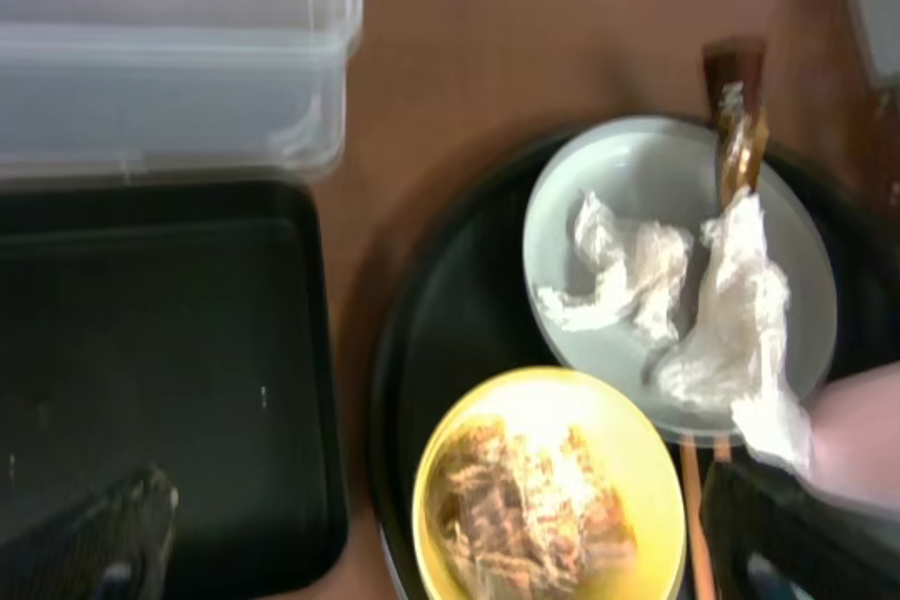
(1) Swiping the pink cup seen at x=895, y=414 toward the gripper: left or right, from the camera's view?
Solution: left
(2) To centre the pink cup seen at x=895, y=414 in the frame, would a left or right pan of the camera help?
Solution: right
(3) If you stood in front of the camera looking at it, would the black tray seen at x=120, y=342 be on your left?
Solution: no
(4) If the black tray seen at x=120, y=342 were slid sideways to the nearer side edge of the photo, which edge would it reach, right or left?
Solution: left
